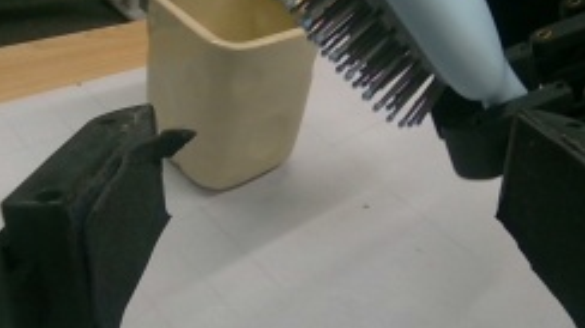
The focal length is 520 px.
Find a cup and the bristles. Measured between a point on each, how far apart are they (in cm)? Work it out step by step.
Cup: pixel (233, 89), depth ≈ 27.4 cm
Bristles: pixel (339, 1), depth ≈ 14.3 cm
Difference in the image plane ≈ 4.8 cm
Depth difference = 27.4 - 14.3 = 13.1 cm
Distance = √(difference in the image plane² + depth difference²) = √(4.8² + 13.1²) = 14.0 cm
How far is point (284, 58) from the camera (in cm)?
28.4
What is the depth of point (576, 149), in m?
0.085
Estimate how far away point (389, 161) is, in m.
0.397
